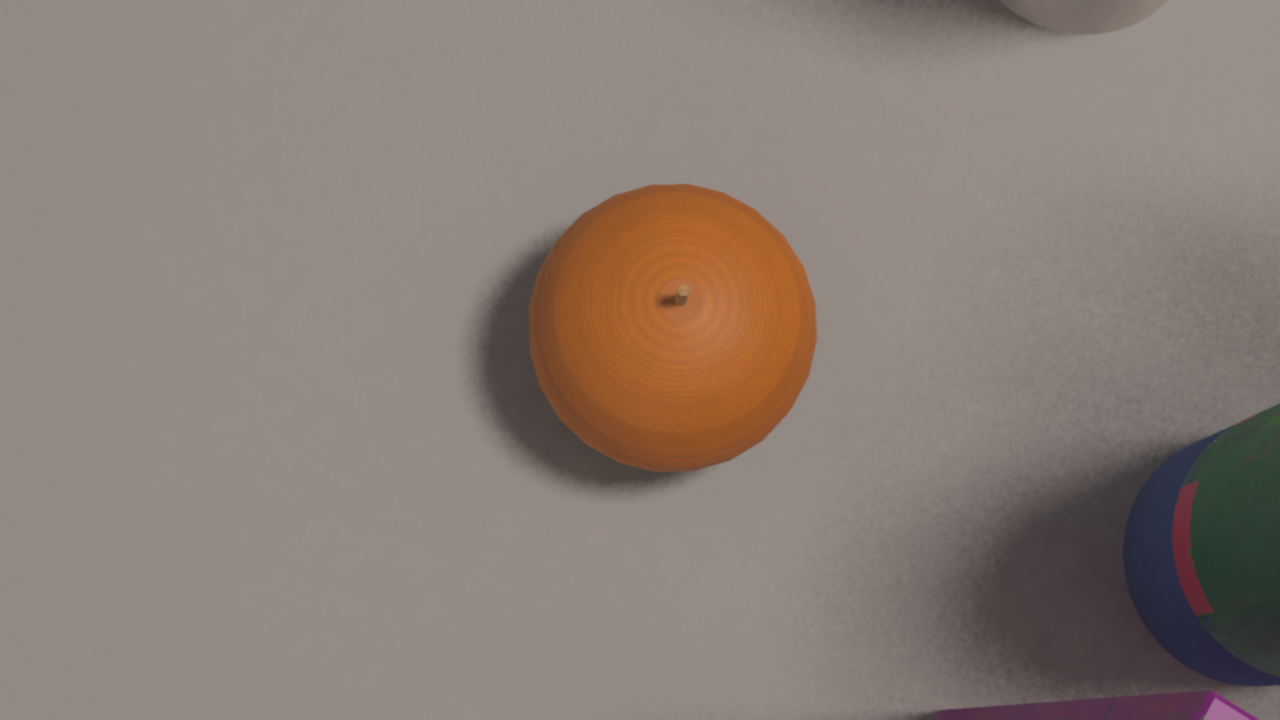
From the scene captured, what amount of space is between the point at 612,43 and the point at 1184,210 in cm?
14.5

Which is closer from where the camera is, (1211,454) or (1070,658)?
(1211,454)

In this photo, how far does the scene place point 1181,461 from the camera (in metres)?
0.476

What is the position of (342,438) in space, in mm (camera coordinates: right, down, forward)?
(-70, 18, 493)

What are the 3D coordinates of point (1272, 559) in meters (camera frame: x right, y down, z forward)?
(0.120, 0.038, 0.397)

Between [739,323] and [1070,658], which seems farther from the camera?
[1070,658]

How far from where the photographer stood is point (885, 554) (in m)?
0.494

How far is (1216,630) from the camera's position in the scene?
17.64 inches

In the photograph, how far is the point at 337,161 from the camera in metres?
0.505

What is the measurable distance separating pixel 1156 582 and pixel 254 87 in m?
0.242

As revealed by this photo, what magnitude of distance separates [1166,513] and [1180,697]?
170 millimetres

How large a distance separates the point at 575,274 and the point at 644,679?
10.0 cm

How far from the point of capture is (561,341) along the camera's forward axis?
0.450 meters

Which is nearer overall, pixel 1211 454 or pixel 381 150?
pixel 1211 454

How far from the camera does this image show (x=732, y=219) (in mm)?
453

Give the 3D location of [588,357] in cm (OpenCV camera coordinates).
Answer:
(-1.1, -0.1, 44.6)

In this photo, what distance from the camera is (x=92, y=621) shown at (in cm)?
48.3

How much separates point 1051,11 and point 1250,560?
0.523 feet

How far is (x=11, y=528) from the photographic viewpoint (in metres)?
0.486

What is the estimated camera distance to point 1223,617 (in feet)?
1.438

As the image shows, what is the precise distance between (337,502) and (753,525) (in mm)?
98
